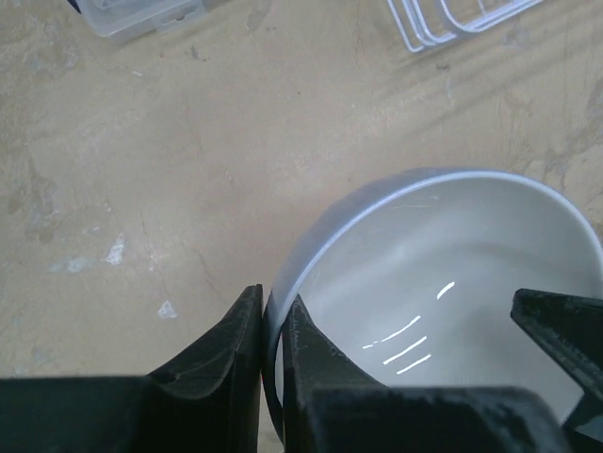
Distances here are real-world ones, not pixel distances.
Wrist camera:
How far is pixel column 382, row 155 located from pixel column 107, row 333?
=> approx. 12.0 in
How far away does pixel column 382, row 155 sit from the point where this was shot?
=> approx. 15.1 in
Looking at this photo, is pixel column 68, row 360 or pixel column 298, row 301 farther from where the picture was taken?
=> pixel column 68, row 360
